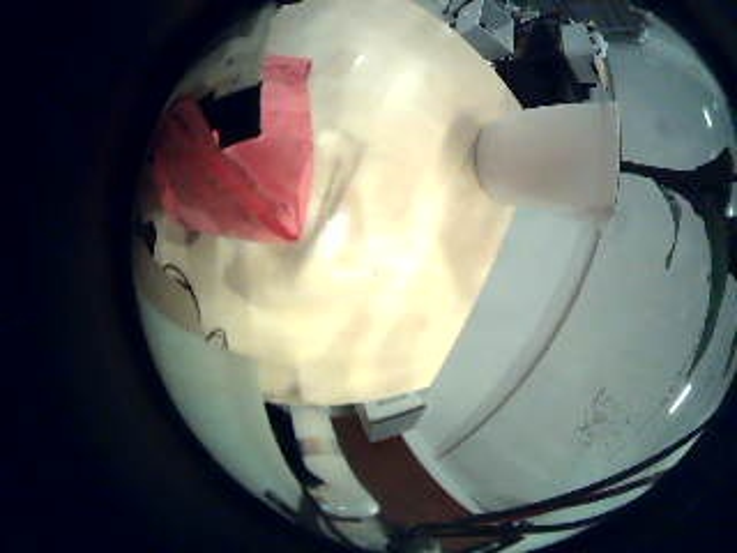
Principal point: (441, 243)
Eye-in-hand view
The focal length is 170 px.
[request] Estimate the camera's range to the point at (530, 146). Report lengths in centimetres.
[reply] 18.4
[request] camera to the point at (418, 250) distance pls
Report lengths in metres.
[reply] 0.264
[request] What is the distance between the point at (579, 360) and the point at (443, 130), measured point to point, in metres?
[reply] 0.884
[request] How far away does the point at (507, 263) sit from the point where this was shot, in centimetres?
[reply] 82.0
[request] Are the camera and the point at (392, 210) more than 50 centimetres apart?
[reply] No
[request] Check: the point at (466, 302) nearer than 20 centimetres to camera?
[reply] No
